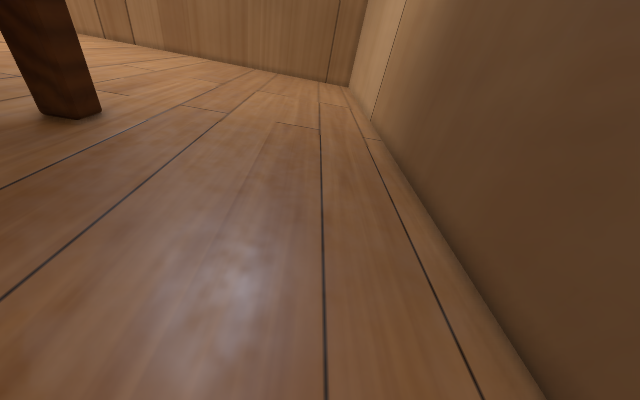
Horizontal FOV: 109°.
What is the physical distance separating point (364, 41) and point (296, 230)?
1241 millimetres

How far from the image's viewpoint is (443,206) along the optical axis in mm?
366

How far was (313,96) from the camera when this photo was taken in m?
1.052

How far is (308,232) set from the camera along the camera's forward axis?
12.20 inches

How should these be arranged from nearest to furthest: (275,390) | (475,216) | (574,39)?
1. (275,390)
2. (574,39)
3. (475,216)

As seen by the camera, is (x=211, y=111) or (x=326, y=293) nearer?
(x=326, y=293)

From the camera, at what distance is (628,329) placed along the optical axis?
0.509 feet

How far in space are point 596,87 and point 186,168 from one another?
0.491m

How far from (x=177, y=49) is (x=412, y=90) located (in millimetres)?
1469

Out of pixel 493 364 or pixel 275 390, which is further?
pixel 493 364

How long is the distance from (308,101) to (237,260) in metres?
0.843

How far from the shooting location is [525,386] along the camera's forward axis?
200 mm

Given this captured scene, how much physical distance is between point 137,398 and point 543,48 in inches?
18.27

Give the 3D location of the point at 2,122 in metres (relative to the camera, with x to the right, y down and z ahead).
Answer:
(-0.545, -0.133, 0.397)

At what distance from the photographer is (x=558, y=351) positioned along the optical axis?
0.629 ft

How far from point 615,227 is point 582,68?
141mm

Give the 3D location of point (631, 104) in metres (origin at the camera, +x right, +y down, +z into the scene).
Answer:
(0.228, -0.070, 0.170)

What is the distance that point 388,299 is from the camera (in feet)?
0.810

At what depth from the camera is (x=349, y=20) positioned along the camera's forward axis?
1.283 metres

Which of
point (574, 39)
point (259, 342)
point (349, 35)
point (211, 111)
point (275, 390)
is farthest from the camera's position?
point (349, 35)

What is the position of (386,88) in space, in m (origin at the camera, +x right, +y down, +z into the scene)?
(0.209, -0.350, 0.727)

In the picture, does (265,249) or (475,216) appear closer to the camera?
(265,249)

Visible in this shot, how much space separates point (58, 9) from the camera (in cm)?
38.5
